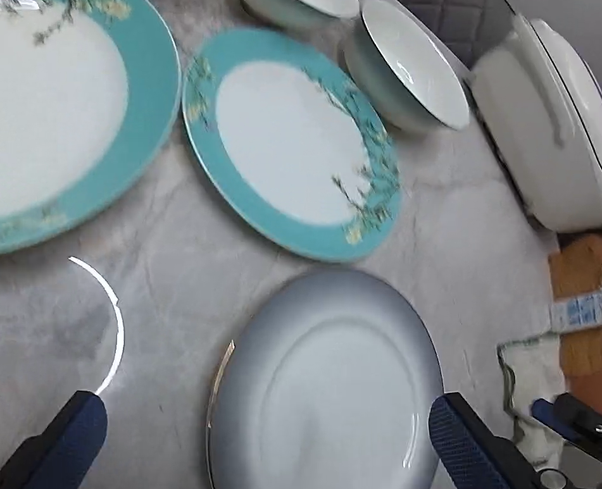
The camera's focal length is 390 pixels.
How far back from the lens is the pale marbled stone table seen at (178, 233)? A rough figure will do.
227mm
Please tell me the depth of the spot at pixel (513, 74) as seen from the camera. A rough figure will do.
489mm
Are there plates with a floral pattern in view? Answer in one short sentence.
Yes, there are plates decorated with branches and flowers.
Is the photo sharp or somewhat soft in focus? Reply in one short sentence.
The photo is somewhat soft and slightly blurry.
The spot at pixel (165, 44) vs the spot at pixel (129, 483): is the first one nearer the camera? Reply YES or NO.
NO
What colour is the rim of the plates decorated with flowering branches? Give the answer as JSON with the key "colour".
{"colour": "turquoise"}
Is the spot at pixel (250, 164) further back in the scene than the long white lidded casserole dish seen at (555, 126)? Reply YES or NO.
NO
